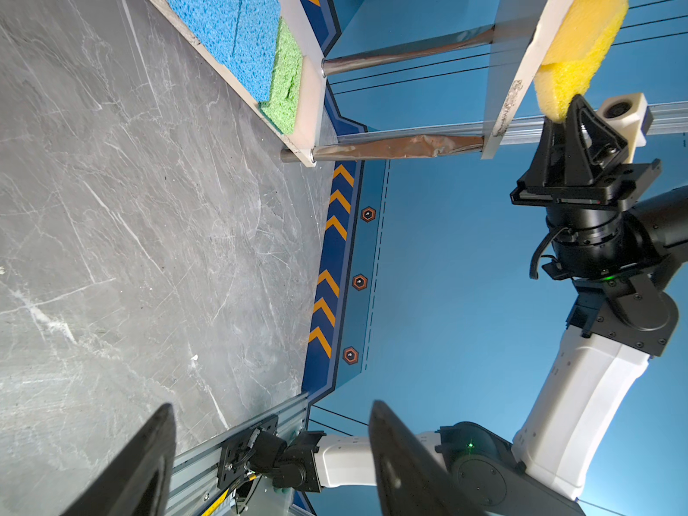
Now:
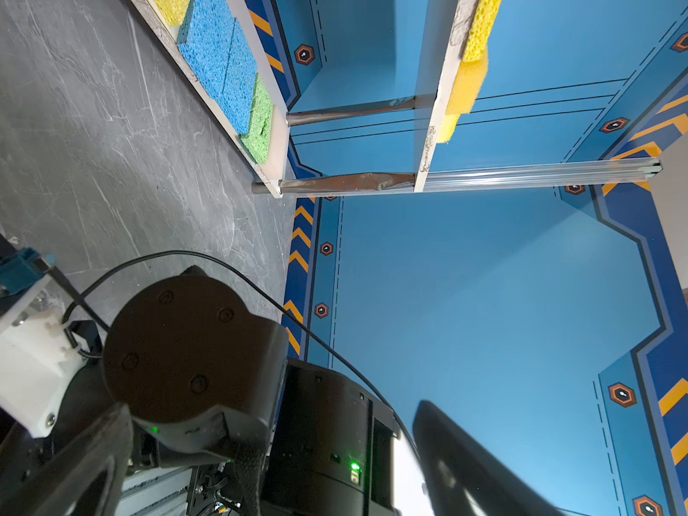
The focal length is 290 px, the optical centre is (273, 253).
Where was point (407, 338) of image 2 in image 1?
[456, 318]
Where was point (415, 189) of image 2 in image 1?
[483, 154]
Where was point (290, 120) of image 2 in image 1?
[326, 69]
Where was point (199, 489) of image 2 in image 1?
[229, 466]
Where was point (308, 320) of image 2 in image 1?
[345, 292]
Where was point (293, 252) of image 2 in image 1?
[331, 218]
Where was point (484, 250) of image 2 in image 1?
hidden
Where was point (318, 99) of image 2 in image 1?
[363, 38]
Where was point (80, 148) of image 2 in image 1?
[64, 151]
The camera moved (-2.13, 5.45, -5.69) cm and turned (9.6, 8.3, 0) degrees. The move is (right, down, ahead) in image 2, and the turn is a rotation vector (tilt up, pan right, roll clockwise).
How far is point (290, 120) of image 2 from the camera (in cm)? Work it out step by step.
Same point in image 1: (326, 69)
Lens distortion: small, but non-square pixels can throw off triangulation
Depth ≈ 66.8 cm
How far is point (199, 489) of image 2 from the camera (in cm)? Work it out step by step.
Same point in image 1: (229, 466)
Lens distortion: small, but non-square pixels can throw off triangulation
Depth ≈ 46.7 cm
